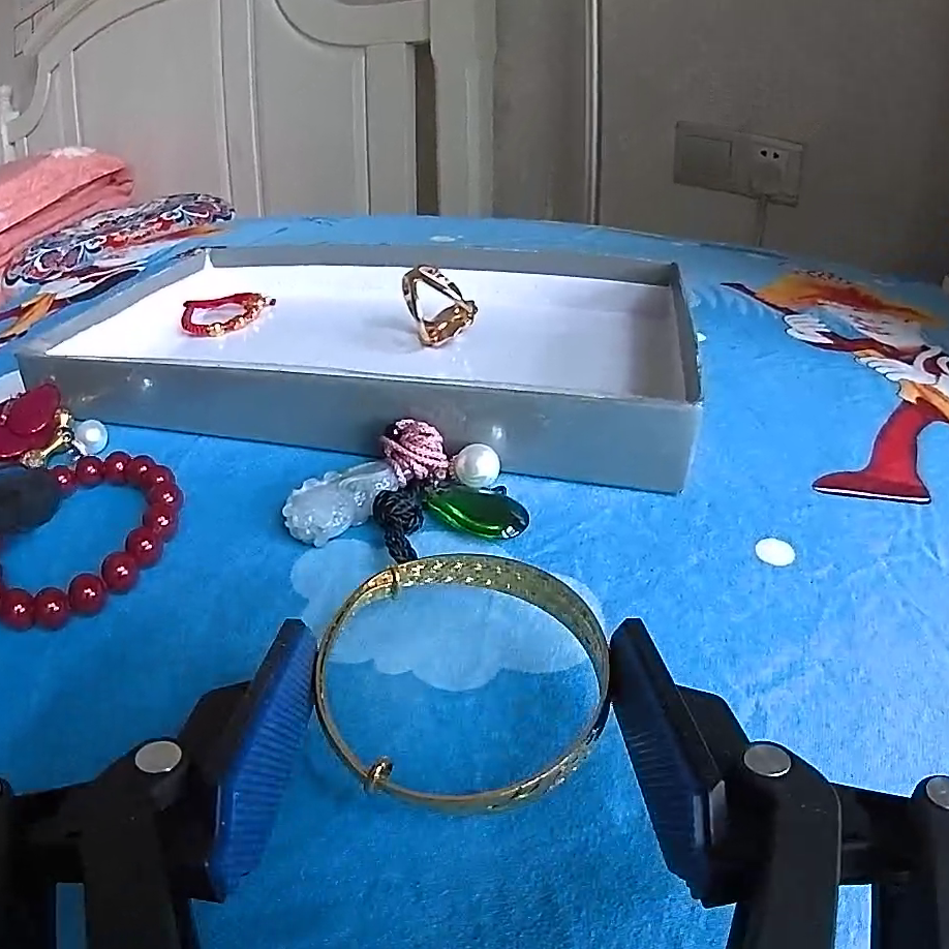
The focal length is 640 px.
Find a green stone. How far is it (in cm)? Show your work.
Location: (489, 516)
Edge pixels: (425, 506), (529, 518)
Span in the image = sqrt((529 - 425)**2 + (518 - 506)**2) = 105 px
Physical span ~ 3.1 cm
Depth = focal length * physical span / span in the image = 640 * 3.1 / 105 = 18.9 cm
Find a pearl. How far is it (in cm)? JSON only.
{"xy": [478, 464], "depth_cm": 19.4}
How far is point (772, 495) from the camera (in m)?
0.196
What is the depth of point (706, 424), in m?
0.237
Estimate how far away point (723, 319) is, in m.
0.339
